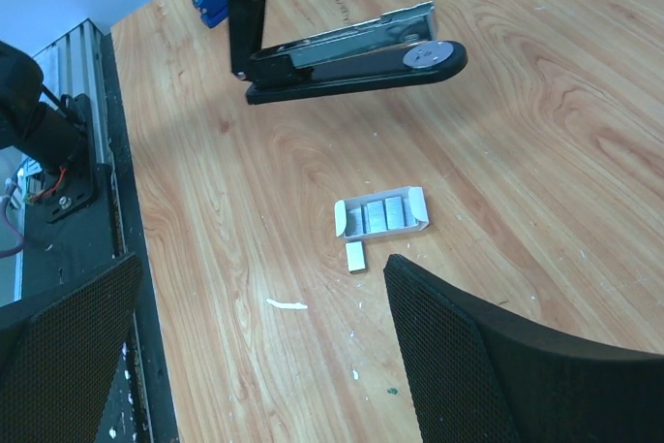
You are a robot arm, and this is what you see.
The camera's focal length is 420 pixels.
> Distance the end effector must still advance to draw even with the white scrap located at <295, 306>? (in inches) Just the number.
2.5
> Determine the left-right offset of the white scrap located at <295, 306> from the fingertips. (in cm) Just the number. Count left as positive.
-1.8
